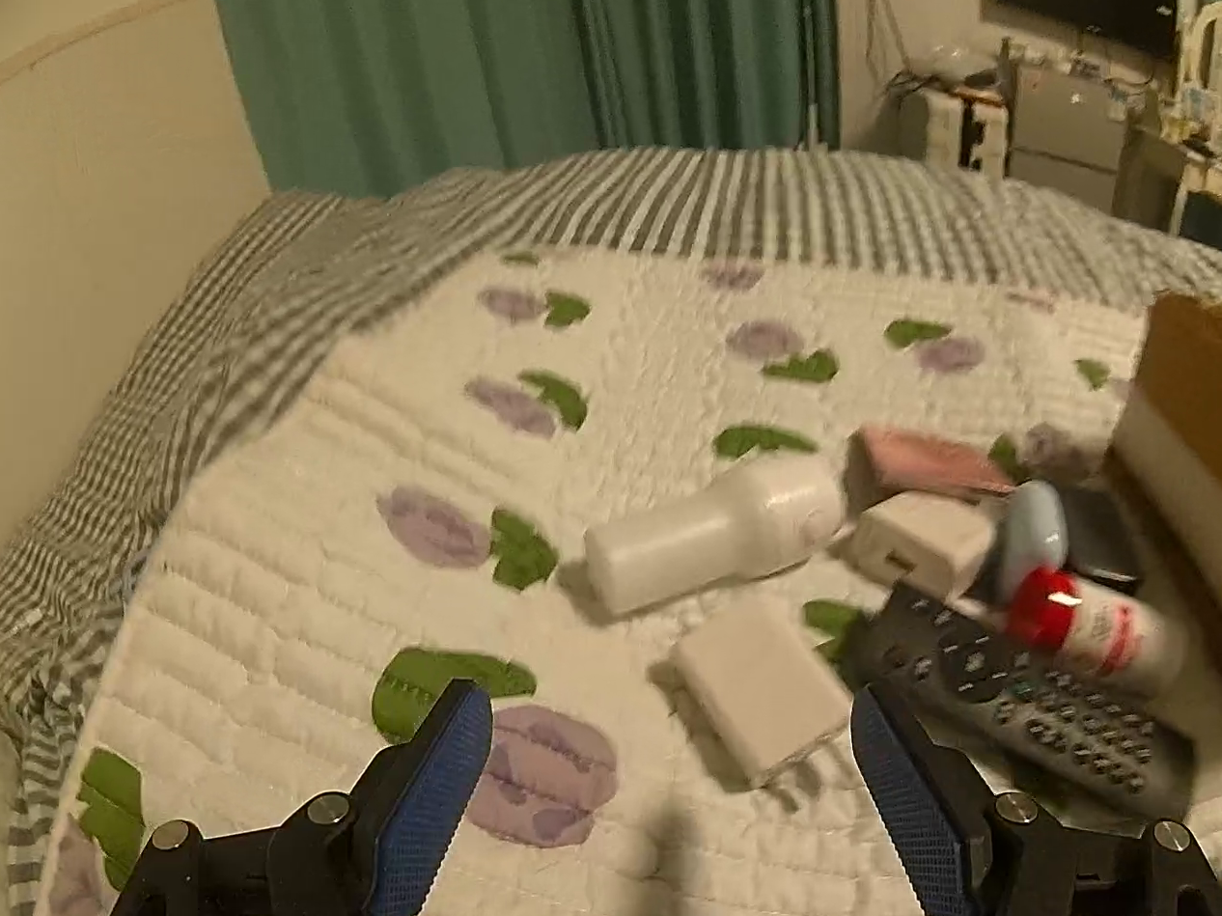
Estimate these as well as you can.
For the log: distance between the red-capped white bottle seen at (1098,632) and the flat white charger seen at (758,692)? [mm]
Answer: about 131 millimetres
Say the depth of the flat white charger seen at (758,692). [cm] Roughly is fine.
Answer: about 18 centimetres
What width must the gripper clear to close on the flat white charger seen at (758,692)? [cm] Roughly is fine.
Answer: about 4 centimetres
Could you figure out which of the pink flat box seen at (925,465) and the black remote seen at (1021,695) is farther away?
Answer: the pink flat box
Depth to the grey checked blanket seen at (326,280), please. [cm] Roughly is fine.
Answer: about 32 centimetres
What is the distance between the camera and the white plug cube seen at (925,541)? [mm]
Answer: about 218 millimetres
